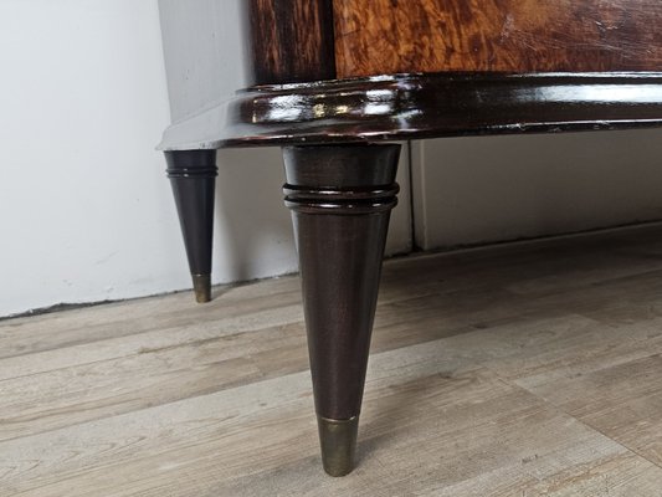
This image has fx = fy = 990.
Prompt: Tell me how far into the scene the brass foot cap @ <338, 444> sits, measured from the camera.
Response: 57.2 cm

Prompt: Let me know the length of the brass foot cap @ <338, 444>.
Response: 3.2 cm

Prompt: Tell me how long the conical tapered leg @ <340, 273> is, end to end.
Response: 17.8 cm

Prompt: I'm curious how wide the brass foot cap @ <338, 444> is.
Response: 2.1 cm

